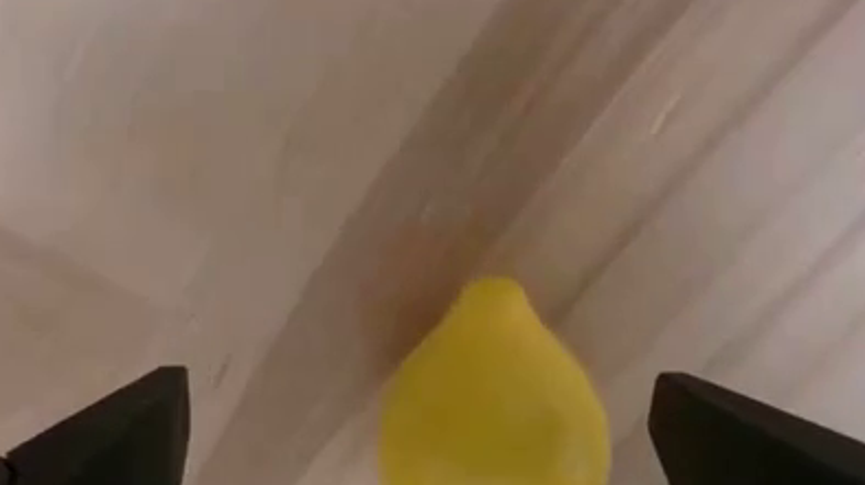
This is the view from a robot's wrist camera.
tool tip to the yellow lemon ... 1 in
